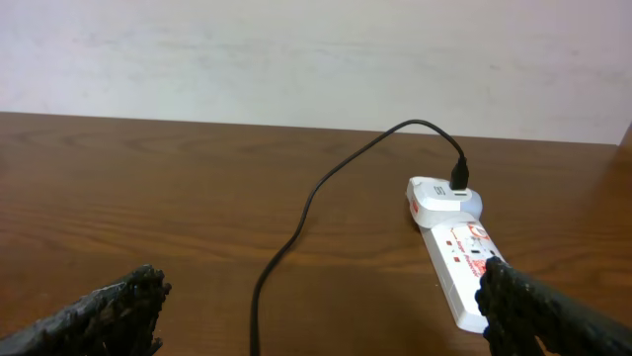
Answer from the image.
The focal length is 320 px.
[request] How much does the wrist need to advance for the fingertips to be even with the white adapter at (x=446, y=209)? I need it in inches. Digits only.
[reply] 8.5
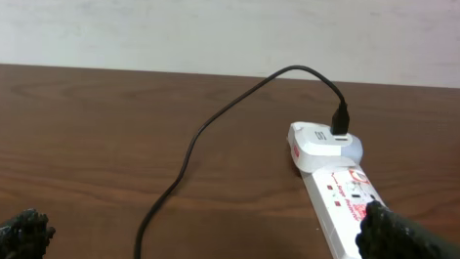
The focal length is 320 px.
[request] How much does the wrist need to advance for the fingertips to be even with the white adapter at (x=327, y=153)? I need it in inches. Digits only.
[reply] 8.5
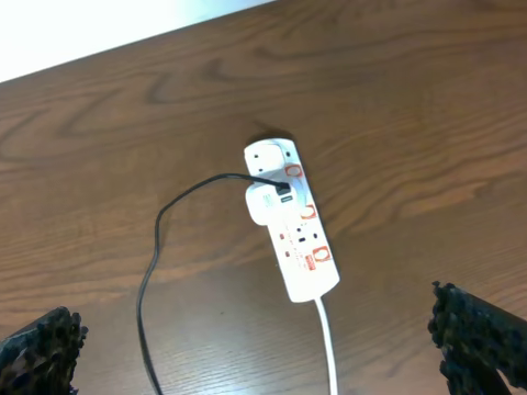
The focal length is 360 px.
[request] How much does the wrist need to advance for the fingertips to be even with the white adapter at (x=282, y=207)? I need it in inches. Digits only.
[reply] 11.9
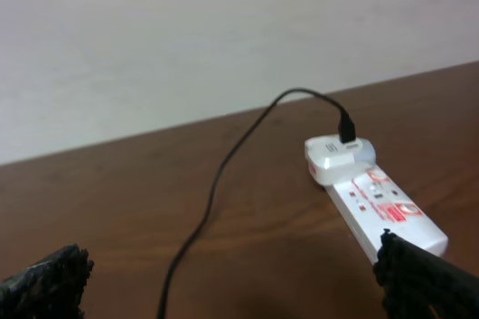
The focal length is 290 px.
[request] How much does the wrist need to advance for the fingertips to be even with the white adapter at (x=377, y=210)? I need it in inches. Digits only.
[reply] 6.6
